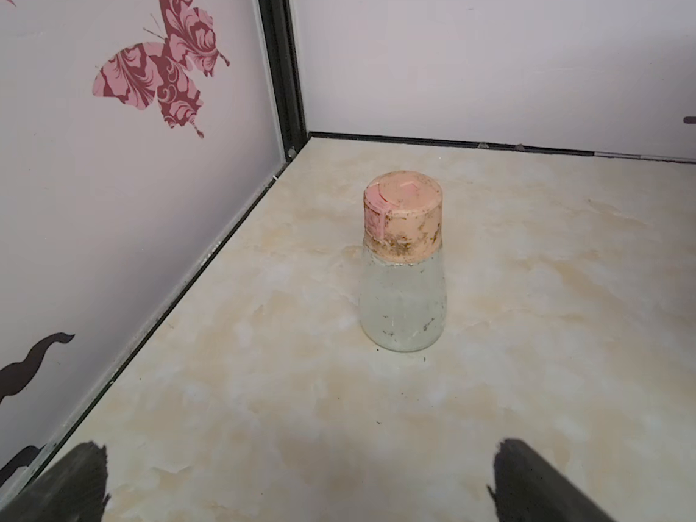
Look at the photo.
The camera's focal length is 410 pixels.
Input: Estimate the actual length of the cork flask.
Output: approximately 11.6 cm
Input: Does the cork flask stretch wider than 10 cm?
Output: no
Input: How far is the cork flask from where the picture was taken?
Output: approximately 24.4 cm
